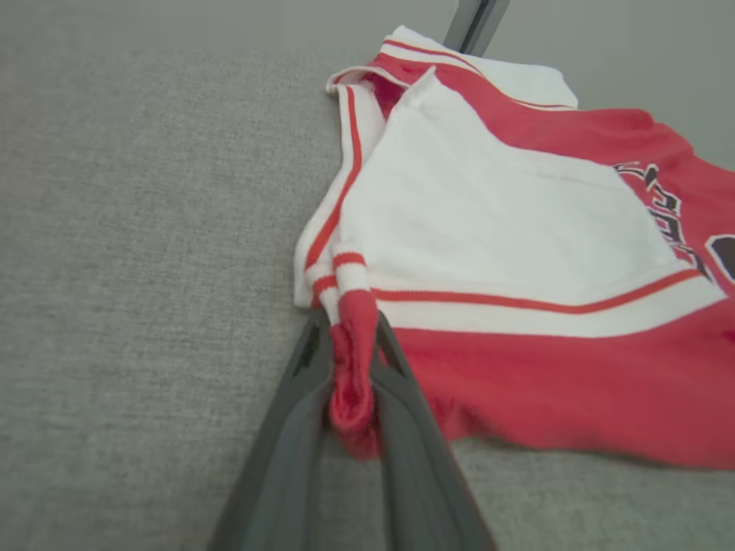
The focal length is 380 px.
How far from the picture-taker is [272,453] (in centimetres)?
6.1

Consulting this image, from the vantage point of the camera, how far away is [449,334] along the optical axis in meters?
0.109

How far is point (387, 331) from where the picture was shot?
90 millimetres

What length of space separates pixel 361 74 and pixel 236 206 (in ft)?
0.386

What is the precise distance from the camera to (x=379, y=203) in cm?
13.2

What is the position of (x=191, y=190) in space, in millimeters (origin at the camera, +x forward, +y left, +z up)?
(126, 59, 29)

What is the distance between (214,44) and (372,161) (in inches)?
5.22

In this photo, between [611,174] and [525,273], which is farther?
[611,174]

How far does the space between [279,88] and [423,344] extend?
0.152m

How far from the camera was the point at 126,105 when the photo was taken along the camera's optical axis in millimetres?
147

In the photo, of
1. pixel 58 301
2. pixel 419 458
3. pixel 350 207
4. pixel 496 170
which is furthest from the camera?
pixel 496 170

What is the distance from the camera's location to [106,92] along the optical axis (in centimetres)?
14.9

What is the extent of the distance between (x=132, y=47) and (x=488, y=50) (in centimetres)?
55.5

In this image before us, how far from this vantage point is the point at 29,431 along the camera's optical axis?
2.88 inches

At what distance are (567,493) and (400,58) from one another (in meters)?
0.242

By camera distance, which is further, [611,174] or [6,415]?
[611,174]

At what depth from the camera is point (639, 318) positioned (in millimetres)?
131

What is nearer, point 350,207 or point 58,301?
point 58,301

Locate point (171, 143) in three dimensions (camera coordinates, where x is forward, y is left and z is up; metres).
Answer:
(0.139, 0.073, 0.049)

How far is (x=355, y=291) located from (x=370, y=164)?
68 mm

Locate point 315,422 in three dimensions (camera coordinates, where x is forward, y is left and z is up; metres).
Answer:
(0.068, 0.009, -0.027)

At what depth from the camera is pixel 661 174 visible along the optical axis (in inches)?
9.13

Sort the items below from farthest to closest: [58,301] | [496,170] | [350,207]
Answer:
1. [496,170]
2. [350,207]
3. [58,301]
